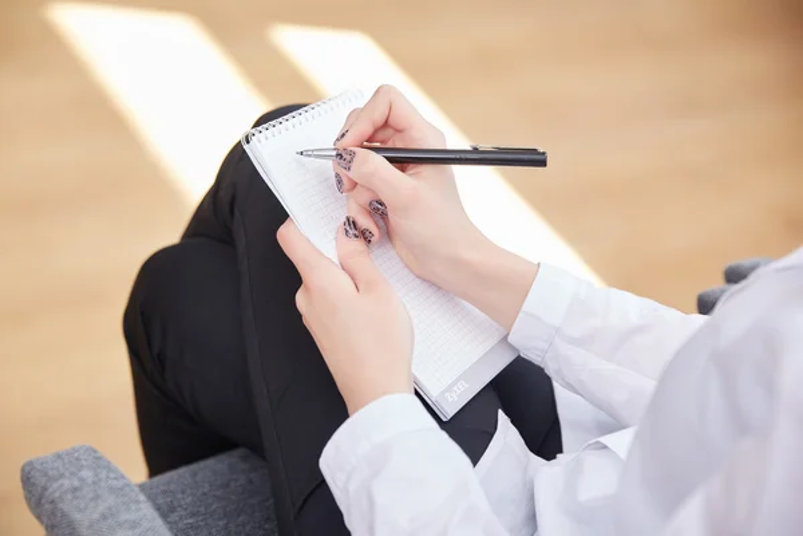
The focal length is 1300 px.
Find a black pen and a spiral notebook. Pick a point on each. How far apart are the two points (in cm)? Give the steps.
Black pen: pixel (450, 156), depth ≈ 71.7 cm
Spiral notebook: pixel (323, 213), depth ≈ 71.9 cm
Gap in the image plane ≈ 7.7 cm
Depth gap = 71.9 − 71.7 = 0.2 cm
Straight-line distance = √(gap in the image plane² + depth gap²) = √(7.7² + 0.2²) = 7.7 cm
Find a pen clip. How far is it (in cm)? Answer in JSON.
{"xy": [503, 148], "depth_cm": 74.0}
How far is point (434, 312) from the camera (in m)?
0.729
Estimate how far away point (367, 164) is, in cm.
69.4
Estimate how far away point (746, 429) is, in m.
0.529
